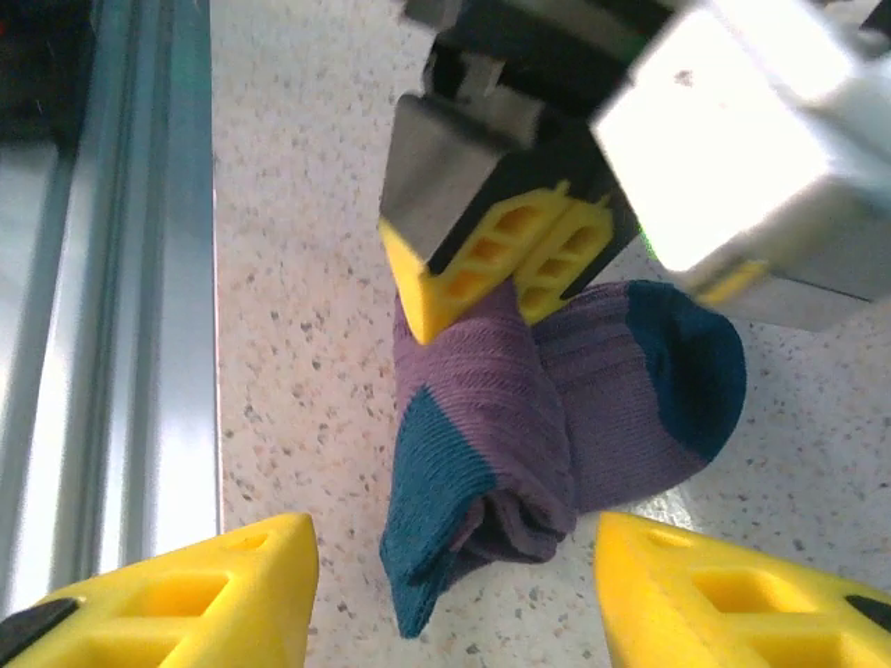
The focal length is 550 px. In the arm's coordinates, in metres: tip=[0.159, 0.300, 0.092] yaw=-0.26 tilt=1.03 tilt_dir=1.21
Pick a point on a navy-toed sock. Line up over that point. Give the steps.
Navy-toed sock: at (487, 433)
Where the gripper would land: (438, 564)
Error right in the image: about 0.010 m
Error up in the image: about 0.028 m
Image right, in the arm's axes = (cos(yaw), sin(yaw)) = (cos(-0.26), sin(-0.26)) = (0.966, -0.257)
Image up, in the arm's axes = (-sin(yaw), cos(yaw)) = (0.257, 0.966)
Move = error right * image right + error up * image up = 0.010 * (0.966, -0.257) + 0.028 * (0.257, 0.966) = (0.017, 0.024) m
New position = tip + move = (0.159, 0.300) + (0.017, 0.024) = (0.176, 0.324) m
Distance to move = sqrt(0.017^2 + 0.024^2) = 0.029 m
Lined up to begin with (within 0.02 m)? 0.029 >= 0.02, so no
